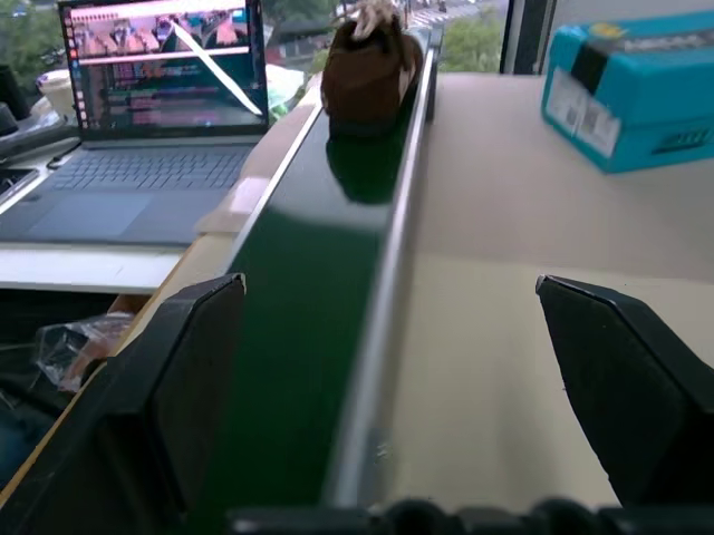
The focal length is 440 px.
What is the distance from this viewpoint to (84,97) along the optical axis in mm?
789

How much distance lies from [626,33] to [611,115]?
3.66 inches

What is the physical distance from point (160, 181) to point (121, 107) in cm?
25.0

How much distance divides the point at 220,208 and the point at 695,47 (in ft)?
1.322

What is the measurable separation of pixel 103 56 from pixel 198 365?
34.62 inches

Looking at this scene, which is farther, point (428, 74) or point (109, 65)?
point (109, 65)

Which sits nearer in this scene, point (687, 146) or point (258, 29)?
point (687, 146)

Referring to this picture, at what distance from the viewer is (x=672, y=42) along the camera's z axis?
1.189ft

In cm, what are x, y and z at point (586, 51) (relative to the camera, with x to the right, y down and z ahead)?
(20.1, -18.7, 37.9)

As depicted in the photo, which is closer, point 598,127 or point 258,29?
point 598,127

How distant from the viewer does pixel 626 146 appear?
1.204ft

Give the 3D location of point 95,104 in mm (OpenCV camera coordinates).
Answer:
(-473, -294, 793)

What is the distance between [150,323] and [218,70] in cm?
78.3

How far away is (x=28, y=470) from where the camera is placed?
5.3 cm

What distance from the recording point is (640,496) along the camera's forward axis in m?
0.067

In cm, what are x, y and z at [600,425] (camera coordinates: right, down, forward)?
(4.4, 2.9, 7.8)

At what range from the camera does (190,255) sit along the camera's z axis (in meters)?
0.300

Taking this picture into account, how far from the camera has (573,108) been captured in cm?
41.1

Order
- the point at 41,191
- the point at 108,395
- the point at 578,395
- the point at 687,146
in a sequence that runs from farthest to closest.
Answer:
the point at 41,191 > the point at 687,146 > the point at 578,395 > the point at 108,395

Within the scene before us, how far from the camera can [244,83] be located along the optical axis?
0.752 metres

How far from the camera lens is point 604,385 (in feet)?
0.255

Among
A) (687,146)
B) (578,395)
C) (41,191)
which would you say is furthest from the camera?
(41,191)
